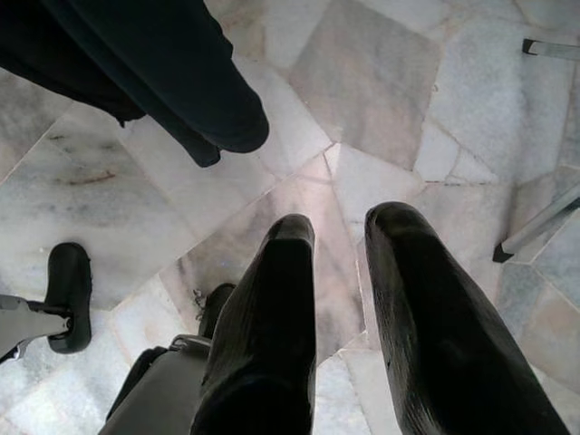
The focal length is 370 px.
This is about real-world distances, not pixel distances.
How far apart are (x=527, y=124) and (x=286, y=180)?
467 millimetres

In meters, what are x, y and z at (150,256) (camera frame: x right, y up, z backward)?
(-0.243, -0.077, -0.637)

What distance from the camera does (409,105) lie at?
2.202ft

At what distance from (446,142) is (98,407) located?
778mm

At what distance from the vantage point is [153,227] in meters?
0.638

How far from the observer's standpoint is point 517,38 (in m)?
0.688

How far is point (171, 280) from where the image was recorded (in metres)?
0.638

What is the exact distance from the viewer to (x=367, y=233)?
113 mm

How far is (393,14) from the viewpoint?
2.213 ft

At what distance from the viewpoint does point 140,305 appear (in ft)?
2.083

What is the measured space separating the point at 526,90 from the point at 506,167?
15.4 centimetres

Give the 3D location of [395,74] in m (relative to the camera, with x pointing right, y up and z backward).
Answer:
(0.194, 0.252, -0.672)

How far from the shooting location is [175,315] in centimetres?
63.8

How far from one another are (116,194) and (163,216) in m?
0.090

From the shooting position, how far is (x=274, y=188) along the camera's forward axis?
0.651 m

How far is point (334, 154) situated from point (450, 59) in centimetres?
28.5

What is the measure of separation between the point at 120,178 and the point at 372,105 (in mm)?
469

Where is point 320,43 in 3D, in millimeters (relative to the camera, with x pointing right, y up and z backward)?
(55, 308, -666)
